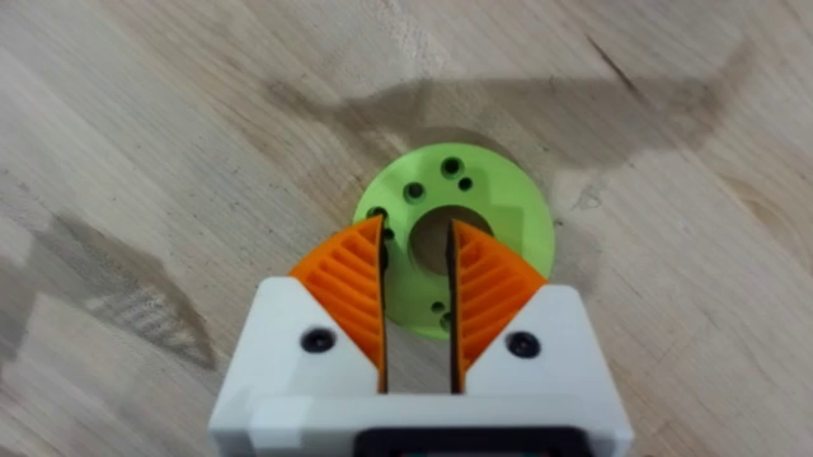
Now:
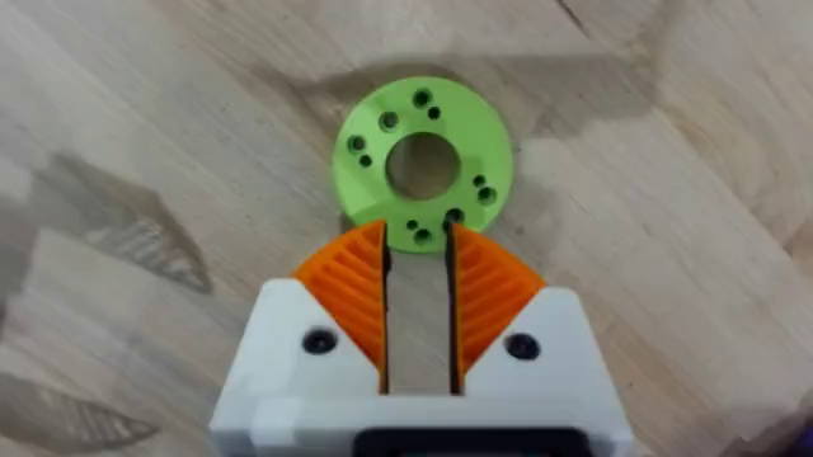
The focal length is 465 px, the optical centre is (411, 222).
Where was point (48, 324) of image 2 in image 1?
[41, 393]
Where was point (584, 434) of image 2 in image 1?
on the gripper
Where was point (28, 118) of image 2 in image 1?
[32, 178]
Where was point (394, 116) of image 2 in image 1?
[420, 186]
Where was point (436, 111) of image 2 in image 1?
[467, 181]
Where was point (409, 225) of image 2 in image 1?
[435, 306]
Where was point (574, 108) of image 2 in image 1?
[625, 178]
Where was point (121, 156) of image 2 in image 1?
[125, 220]
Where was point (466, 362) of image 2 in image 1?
on the gripper
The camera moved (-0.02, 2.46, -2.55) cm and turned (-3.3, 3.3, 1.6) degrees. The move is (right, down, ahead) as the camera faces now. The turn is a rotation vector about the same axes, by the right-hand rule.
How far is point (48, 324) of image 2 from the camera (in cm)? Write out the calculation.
In image 1: (41, 393)
Lens distortion: small
Without the rotation = (41, 393) rotated by (3.3, -3.3, -1.6) degrees = (8, 382)
Disparity in y = 382 − 324 = 58 px
Pixels from centre = 382 − 222 = 160 px
Depth = (focal length × move down − pixels from centre × move ahead) / disparity = (465 × 2.46 − 160 × (-2.55)) / 58 = (1143.9 − (-408)) / 58 = 1551.9 / 58 = 26.8 cm
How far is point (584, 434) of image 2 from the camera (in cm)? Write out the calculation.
In image 1: it moves with the camera, so can't triangulate
Depth ≈ 10.5 cm
